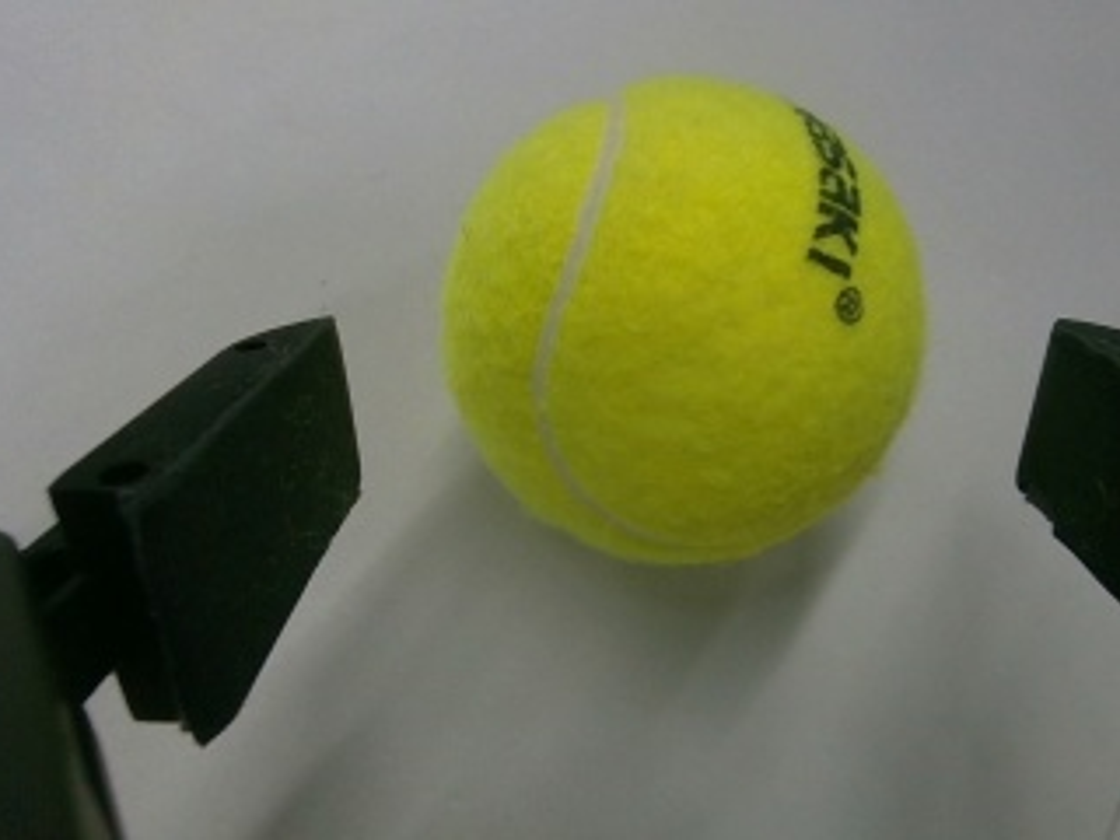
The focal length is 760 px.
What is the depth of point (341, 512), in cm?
8.6
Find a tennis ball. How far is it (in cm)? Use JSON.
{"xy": [684, 295], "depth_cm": 7.6}
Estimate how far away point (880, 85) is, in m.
0.189
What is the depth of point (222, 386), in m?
0.071
